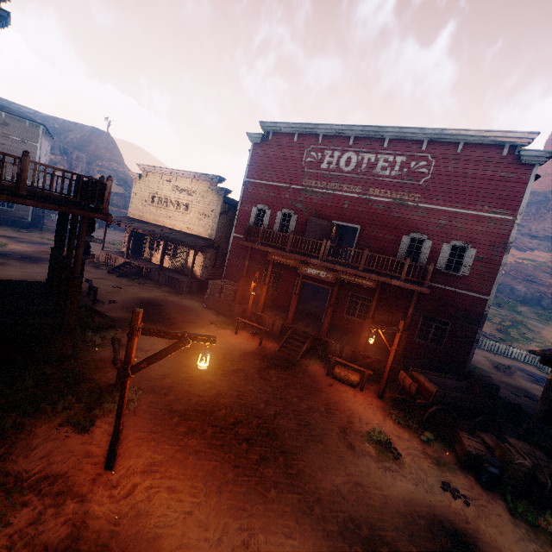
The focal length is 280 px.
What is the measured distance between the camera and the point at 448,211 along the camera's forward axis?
1448 centimetres

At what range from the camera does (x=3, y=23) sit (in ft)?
40.1

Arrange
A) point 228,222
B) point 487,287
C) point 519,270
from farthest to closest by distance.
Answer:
point 519,270, point 228,222, point 487,287

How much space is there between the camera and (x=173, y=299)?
1805cm

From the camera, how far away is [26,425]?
6141 mm

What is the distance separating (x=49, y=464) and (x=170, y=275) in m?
15.7

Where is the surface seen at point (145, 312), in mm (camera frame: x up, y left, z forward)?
(-1943, 6928, 14633)

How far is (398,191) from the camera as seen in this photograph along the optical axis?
15508 mm

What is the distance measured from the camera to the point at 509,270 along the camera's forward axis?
44.4 metres

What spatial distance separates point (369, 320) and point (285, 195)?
9.91 meters

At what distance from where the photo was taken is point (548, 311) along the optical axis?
3638cm

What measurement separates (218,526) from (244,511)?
59 centimetres

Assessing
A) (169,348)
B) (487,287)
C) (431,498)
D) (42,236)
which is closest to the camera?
(169,348)

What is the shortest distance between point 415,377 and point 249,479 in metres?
7.78

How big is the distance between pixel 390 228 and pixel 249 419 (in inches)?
494

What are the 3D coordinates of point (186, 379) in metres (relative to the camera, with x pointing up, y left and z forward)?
(-3.55, 3.05, 9.42)

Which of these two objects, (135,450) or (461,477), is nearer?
(135,450)

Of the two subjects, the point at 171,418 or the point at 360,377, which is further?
the point at 360,377

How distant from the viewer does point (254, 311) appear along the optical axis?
53.2ft

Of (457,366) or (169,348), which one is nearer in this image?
(169,348)

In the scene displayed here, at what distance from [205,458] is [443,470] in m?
6.84

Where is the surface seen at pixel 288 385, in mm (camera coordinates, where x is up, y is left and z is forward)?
(-4247, -487, 10742)

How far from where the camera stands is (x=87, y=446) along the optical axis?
19.7 feet
